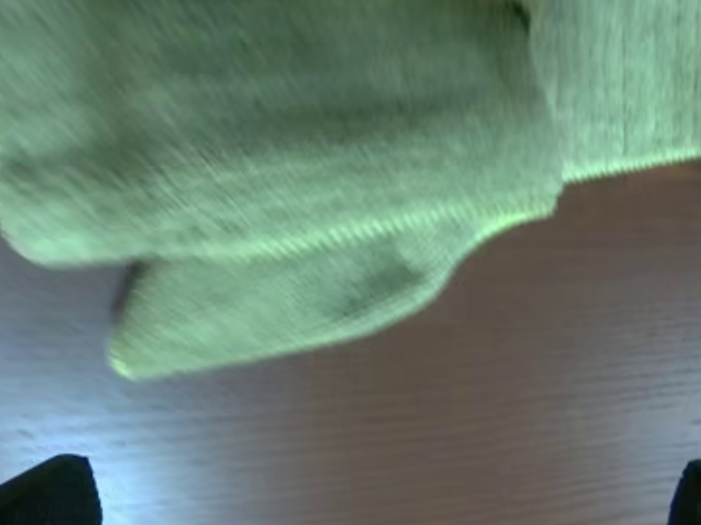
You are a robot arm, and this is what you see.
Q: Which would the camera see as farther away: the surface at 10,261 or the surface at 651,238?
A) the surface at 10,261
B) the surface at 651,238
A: B
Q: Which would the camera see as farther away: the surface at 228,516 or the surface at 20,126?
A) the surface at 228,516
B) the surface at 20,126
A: A
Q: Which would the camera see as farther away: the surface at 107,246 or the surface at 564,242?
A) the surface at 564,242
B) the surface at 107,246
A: A
